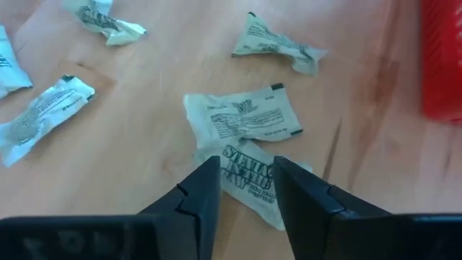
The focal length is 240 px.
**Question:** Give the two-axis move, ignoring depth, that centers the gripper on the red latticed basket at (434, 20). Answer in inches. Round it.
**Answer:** right: 4 in, up: 3 in

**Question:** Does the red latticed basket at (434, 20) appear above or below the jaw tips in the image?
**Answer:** above

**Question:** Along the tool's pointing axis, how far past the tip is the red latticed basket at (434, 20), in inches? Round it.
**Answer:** around 2 in

